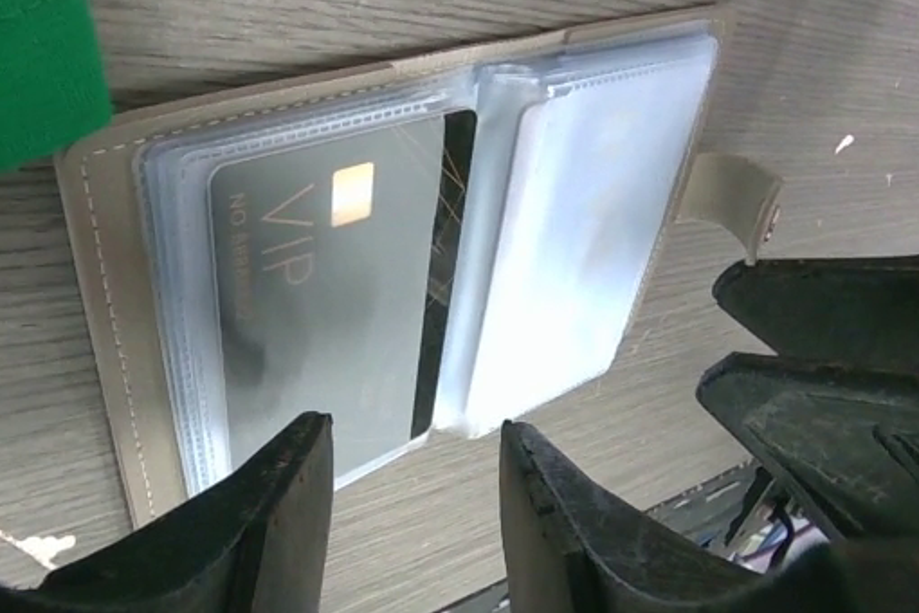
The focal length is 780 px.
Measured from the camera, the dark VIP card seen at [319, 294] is 6 inches away.
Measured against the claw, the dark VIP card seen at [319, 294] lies left.
